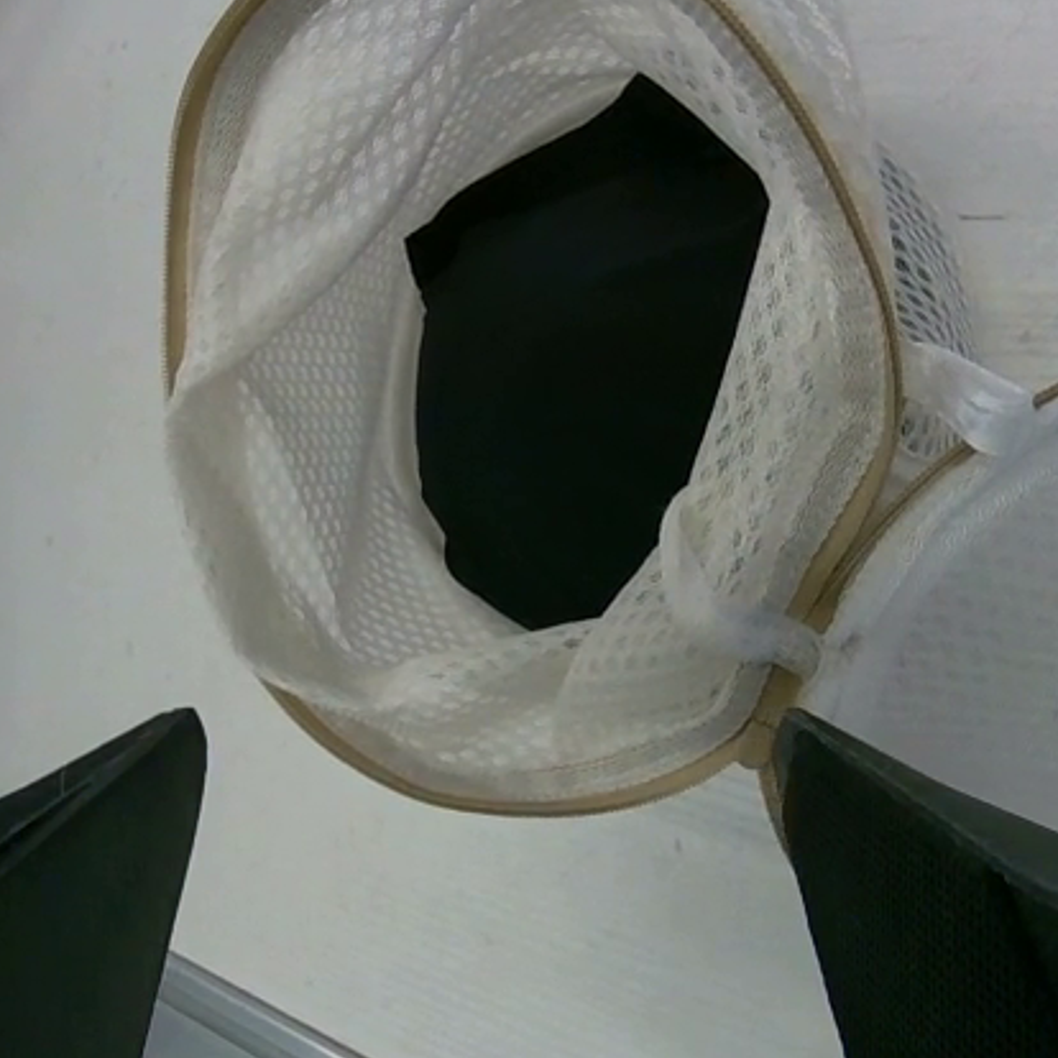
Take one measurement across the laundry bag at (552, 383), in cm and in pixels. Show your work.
Actual span: about 15.7 cm
Opposite edges: (169, 383), (1008, 383)
Span in the image = 1008 - 169 = 839 px
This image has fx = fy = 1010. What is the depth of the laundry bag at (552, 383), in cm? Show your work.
Distance = focal length * actual span / span in the image = 1010 * 15.7 / 839 = 18.9 cm
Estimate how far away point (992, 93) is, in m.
0.225
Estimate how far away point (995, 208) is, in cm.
22.6
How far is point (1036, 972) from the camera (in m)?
0.077
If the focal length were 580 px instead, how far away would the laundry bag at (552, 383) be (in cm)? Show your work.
Distance = focal length * actual span / span in the image = 580 * 15.7 / 839 = 10.9 cm
